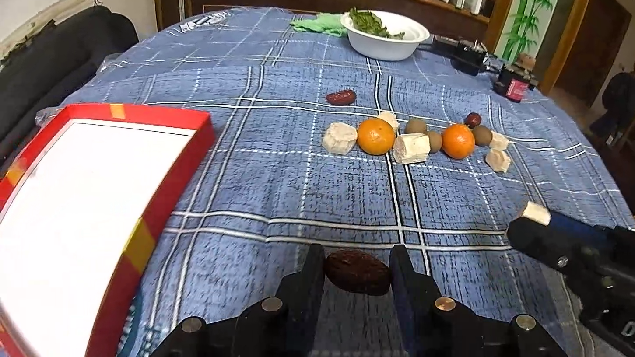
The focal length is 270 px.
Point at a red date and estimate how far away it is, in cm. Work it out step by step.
Position in the image: (357, 272)
Edge pixels: (354, 293), (361, 250)
Apparent size = √((361 − 354)² + (293 − 250)²) = 44 px
True size ≈ 1.9 cm
Depth = focal length × true size / apparent size = 270 × 1.9 / 44 = 11.7 cm
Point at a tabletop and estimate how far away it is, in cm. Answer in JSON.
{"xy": [306, 189], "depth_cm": 19.9}
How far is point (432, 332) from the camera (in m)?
0.07
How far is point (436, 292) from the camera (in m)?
0.09
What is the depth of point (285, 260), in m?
0.16
